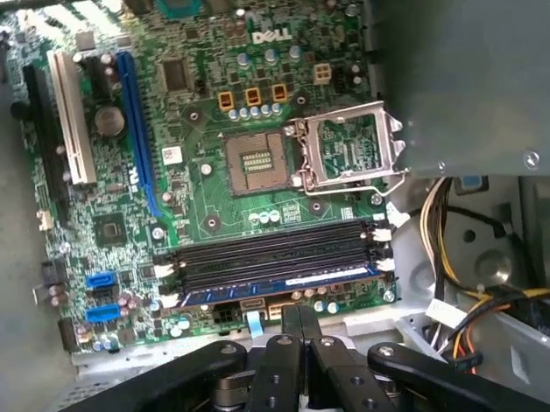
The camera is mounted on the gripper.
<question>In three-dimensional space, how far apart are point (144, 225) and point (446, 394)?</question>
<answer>8.2 in</answer>
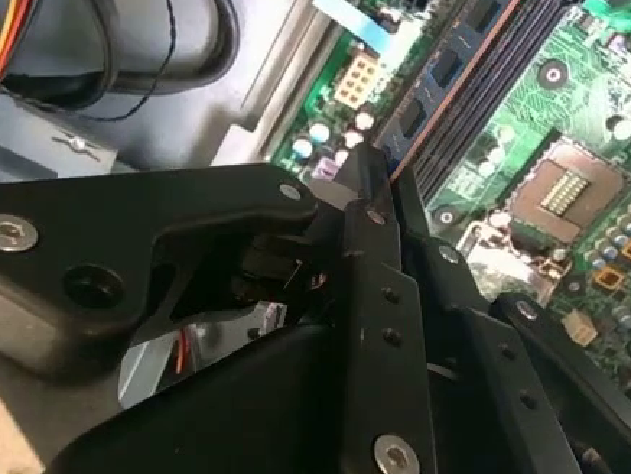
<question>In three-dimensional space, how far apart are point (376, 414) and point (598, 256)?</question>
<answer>8.7 in</answer>
